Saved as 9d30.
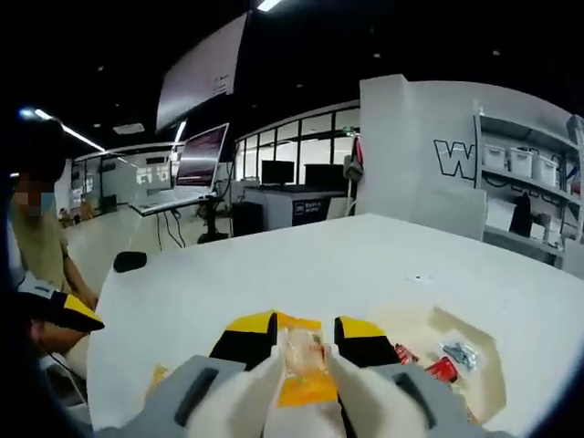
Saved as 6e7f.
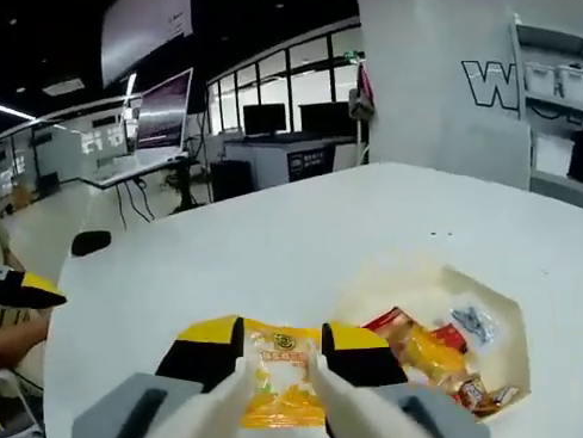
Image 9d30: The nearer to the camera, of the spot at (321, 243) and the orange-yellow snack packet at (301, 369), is the orange-yellow snack packet at (301, 369).
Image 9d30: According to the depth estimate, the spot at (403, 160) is 216.2 centimetres from the camera.
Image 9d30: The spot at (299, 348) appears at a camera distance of 11.0 centimetres.
